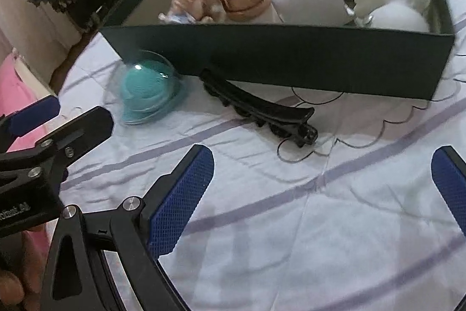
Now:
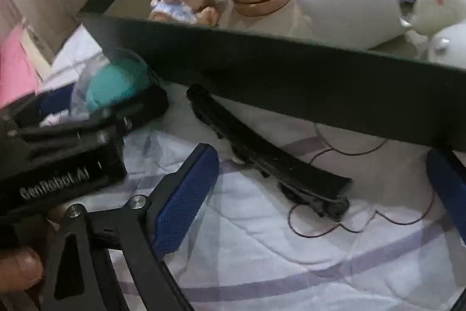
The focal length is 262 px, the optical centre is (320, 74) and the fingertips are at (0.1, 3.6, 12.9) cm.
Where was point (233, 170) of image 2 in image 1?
[236, 125]
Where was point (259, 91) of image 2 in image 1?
[251, 67]
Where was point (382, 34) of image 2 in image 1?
[335, 21]
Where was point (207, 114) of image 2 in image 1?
[216, 87]
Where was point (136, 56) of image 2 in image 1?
[157, 54]
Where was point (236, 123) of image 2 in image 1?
[237, 90]
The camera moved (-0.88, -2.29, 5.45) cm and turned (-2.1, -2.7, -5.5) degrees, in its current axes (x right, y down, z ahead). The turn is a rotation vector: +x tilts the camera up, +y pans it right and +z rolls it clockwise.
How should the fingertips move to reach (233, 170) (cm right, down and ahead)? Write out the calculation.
Match in image 1: (236, 125)
Lens distortion: too large to triangulate
Depth ≈ 11.2 cm
Right of the camera ≈ -4.1 cm
Down from the camera ≈ 4.5 cm
From the fingertips = (right, down, depth) - fingertips = (-4.1, 4.5, 11.2) - (0.1, 3.6, 12.9) = (-4.2, 0.9, -1.7) cm
Between the fingers? maybe
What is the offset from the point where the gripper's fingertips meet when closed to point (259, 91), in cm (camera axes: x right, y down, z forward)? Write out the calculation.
Match in image 1: (251, 67)
Lens distortion: small
Without the rotation = (251, 67) rotated by (2.1, 2.7, 5.5) degrees = (265, 52)
Disparity in y = 52 - 91 = -39 px
Pixels from centre = 52 - 74 = -22 px
Depth = (focal length * move down - pixels from centre * move ahead) / disparity = (262 * (-2.29) - (-22) * 5.45) / (-39) = (-599.98 - (-119.9)) / (-39) = -480.08 / (-39) = 12.3 cm
Right of the camera = (x - centre x) * depth / focal length = (259 - 320) * 12.3 / 262 = -2.9 cm
Down from the camera = (y - centre y) * depth / focal length = (91 - 74) * 12.3 / 262 = 0.8 cm
From the fingertips = (right, down, depth) - fingertips = (-2.9, 0.8, 12.3) - (0.1, 3.6, 12.9) = (-3.0, -2.8, -0.6) cm
Between the fingers? no
